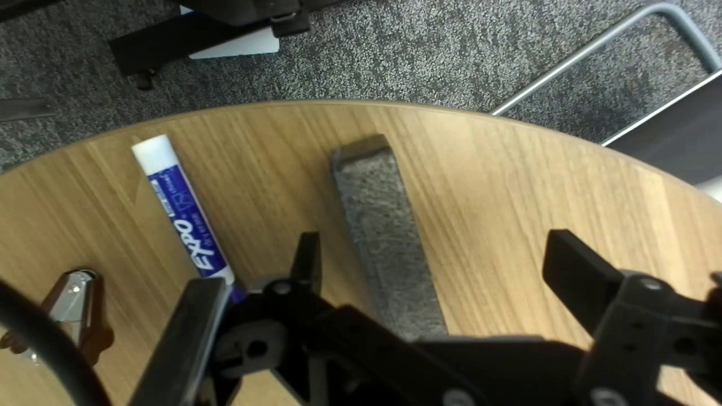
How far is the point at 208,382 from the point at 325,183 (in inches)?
6.30

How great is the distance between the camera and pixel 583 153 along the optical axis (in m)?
0.226

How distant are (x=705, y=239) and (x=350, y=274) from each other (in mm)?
206

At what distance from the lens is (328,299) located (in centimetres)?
25.9

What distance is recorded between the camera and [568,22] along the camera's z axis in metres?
0.886

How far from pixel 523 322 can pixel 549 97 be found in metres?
0.809

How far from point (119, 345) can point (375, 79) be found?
77.9 centimetres

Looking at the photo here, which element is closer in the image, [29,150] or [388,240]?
[388,240]

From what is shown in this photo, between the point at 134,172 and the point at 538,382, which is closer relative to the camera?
the point at 538,382

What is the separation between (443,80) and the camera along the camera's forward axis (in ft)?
3.039

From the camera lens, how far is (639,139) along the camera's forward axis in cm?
82.2

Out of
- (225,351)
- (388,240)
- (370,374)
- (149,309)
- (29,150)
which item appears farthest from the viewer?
(29,150)

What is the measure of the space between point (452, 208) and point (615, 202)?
0.091 m

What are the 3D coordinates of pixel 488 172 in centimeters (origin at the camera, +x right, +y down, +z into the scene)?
(7.1, -1.8, 23.3)

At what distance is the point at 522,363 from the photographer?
0.291 feet

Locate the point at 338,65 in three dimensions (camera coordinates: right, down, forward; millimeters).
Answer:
(-54, -309, 922)

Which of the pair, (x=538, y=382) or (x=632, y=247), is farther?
(x=632, y=247)

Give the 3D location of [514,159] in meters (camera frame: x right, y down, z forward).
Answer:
(0.084, -0.025, 0.230)

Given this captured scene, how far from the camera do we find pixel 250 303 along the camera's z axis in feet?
0.379

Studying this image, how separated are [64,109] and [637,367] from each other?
117.5 centimetres

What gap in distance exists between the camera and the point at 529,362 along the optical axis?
0.089 meters

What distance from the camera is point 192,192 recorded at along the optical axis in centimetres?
23.3

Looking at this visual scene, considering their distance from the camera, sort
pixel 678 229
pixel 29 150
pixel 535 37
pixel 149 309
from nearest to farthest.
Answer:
1. pixel 678 229
2. pixel 149 309
3. pixel 535 37
4. pixel 29 150
